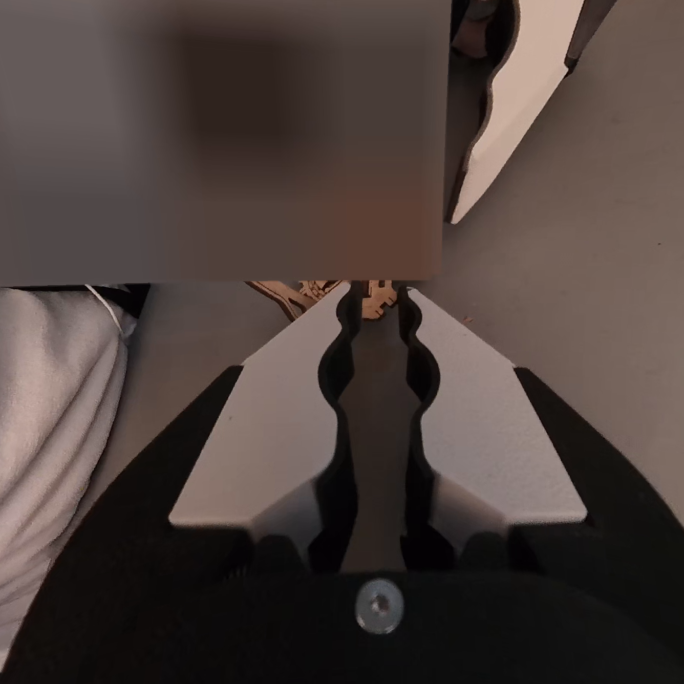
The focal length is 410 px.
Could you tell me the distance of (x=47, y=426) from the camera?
226 millimetres

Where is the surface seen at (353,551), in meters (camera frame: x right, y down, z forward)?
(0.006, 0.073, 0.151)

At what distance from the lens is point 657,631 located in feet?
0.16

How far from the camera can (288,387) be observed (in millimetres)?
92

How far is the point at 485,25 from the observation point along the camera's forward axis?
0.18 m

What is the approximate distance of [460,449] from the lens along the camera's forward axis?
74mm

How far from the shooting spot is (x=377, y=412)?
16.8 cm

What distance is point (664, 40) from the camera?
0.537 ft

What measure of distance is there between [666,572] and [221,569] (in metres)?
0.06

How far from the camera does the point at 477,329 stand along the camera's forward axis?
15.9 cm

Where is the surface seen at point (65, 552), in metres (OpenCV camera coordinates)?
(-0.039, 0.030, 0.067)

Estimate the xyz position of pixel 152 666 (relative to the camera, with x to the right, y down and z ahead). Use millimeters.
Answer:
(-20, 35, 50)

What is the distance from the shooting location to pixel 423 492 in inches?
2.89
